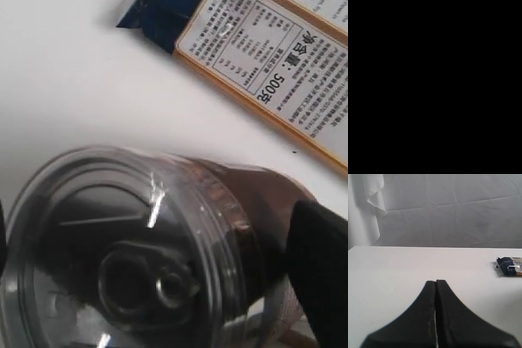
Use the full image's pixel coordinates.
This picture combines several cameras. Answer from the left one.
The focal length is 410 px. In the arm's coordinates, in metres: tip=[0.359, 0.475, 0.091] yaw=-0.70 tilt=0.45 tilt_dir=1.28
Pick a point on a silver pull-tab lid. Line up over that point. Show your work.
Silver pull-tab lid: pixel (126, 278)
Spot straight below the gripper: (147, 251)
Error right in the picture ≈ -0.003 m
Error up in the picture ≈ -0.004 m
Picture right, in the arm's axes = (cos(yaw), sin(yaw)) = (cos(-0.70), sin(-0.70)) = (0.765, -0.644)
Picture up, in the arm's axes = (-sin(yaw), cos(yaw)) = (0.644, 0.765)
Move = error right · picture right + error up · picture up = -0.003 · (0.765, -0.644) + (-0.004) · (0.644, 0.765) = (-0.005, -0.001) m
New position = tip + move = (0.359, 0.475) + (-0.005, -0.001) = (0.354, 0.474) m
Distance to move = √((-0.005)² + (-0.001)²) = 0.005 m
Lined up to begin with (within 0.02 m)? 0.005 < 0.02, so yes
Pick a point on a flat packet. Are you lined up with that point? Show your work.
Flat packet: pixel (293, 60)
Spot straight below the gripper: (147, 251)
Error right in the picture ≈ 0.056 m
Error up in the picture ≈ 0.076 m
Picture right, in the arm's axes = (cos(yaw), sin(yaw)) = (cos(-0.70), sin(-0.70)) = (0.765, -0.644)
Picture up, in the arm's axes = (-sin(yaw), cos(yaw)) = (0.644, 0.765)
Move = error right · picture right + error up · picture up = 0.056 · (0.765, -0.644) + 0.076 · (0.644, 0.765) = (0.092, 0.022) m
New position = tip + move = (0.359, 0.475) + (0.092, 0.022) = (0.451, 0.497) m
Distance to move = √(0.092² + 0.022²) = 0.095 m
Lined up (within 0.02 m)? 0.095 ≥ 0.02, so no
